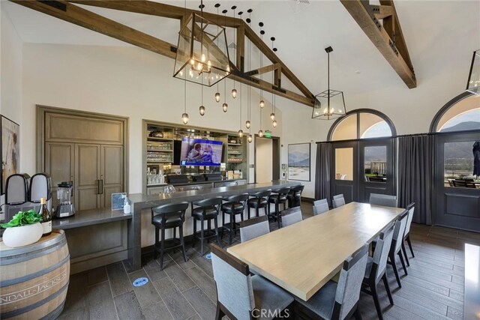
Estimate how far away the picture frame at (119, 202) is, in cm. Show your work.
Opposite edges: (118, 192), (118, 210)
True span parallel to the image plane ≈ 25.7 cm
Span in the image = 210 − 192 = 18 px
Focal length ≈ 200 px
Depth = focal length × true span ÷ span in the image = 200 × 25.7 ÷ 18 = 285.6 cm
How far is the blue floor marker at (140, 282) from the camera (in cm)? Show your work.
Opposite edges: (132, 284), (148, 279)
True span parallel to the image plane ≈ 21.2 cm
Span in the image = √((148 − 132)² + (284 − 279)²) = 17 px
Depth = focal length × true span ÷ span in the image = 200 × 21.2 ÷ 17 = 249.4 cm
